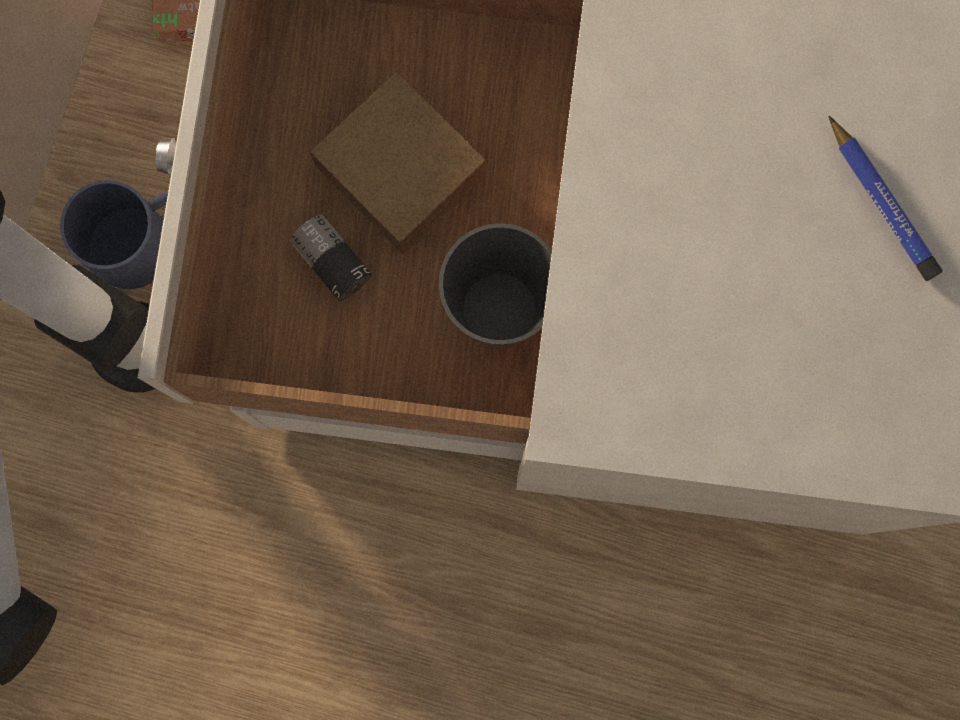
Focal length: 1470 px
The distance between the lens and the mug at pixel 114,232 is 1.34 metres.
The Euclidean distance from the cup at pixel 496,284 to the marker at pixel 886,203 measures 0.31 metres.
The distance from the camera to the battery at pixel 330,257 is 1.13 metres.
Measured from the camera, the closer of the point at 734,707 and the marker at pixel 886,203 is the marker at pixel 886,203.
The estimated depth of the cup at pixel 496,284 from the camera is 1.15 metres.
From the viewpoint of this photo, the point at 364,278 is 1.14 metres away.
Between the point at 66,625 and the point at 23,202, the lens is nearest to the point at 66,625.
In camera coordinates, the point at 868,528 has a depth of 1.21 metres.
